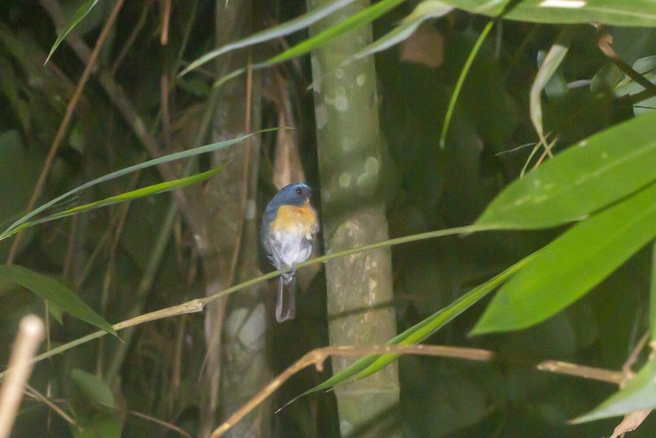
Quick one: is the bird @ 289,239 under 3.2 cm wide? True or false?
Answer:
false
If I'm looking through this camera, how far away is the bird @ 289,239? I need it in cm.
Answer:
99.5
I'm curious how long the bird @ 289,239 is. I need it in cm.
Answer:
13.5
